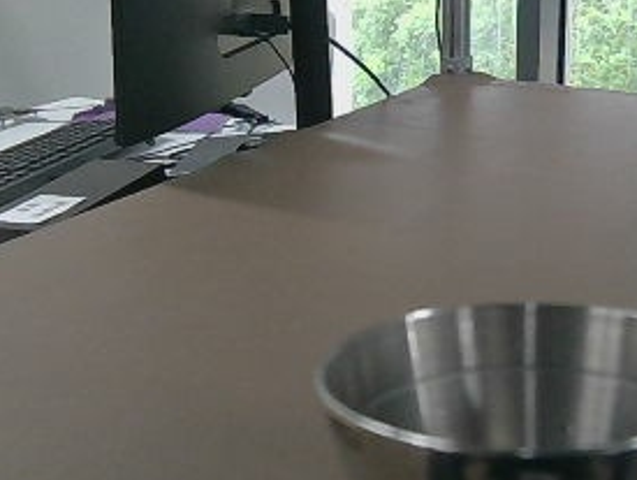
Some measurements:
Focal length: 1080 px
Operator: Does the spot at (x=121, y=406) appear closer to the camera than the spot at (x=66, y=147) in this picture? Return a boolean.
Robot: True
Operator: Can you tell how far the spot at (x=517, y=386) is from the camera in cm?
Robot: 15.4 cm.
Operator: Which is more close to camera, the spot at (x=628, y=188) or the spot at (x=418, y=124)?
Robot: The spot at (x=628, y=188).
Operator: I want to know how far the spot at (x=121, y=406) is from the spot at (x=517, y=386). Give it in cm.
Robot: 45.5 cm.
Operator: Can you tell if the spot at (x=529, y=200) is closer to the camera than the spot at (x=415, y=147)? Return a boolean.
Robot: True
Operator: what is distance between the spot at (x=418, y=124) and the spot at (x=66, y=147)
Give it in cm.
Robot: 48.8 cm.
